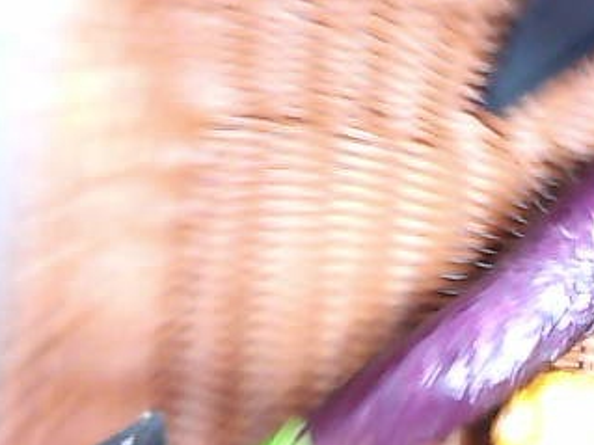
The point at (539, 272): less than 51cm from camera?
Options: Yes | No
Yes
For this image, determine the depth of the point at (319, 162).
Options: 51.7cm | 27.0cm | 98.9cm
27.0cm
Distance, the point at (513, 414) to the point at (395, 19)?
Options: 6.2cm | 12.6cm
12.6cm
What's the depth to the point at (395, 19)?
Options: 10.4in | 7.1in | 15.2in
10.4in
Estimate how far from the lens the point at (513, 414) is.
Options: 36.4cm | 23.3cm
23.3cm
